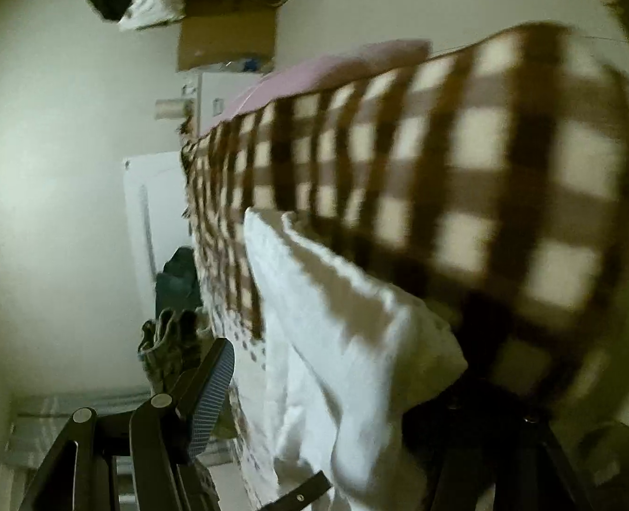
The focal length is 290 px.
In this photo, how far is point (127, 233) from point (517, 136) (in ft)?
8.285

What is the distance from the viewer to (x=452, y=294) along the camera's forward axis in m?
0.093

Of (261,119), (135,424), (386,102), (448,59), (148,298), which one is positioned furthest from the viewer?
(148,298)

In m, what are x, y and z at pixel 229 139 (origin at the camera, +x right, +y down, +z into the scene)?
(-0.095, -0.133, 0.297)

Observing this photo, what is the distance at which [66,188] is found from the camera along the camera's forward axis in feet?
5.445

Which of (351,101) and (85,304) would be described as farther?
(85,304)

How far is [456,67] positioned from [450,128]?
25mm

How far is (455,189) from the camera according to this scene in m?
0.087

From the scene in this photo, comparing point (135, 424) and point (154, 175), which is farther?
point (154, 175)

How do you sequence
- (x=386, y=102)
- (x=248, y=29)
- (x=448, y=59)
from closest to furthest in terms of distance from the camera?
1. (x=448, y=59)
2. (x=386, y=102)
3. (x=248, y=29)

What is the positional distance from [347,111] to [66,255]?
2665 millimetres

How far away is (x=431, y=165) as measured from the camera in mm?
95

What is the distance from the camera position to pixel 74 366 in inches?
74.30

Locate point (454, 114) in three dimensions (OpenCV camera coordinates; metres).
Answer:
(0.048, -0.049, 0.082)

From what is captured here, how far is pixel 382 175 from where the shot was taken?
119 mm

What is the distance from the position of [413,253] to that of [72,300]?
278.7 centimetres

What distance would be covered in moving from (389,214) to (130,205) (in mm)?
2442

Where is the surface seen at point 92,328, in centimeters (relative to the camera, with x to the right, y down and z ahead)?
(-199.3, 63.1, 194.5)

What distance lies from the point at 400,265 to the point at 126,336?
2753mm

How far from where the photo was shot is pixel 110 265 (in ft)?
6.466

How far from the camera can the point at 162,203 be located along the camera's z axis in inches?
82.19

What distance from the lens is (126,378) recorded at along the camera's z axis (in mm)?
2155
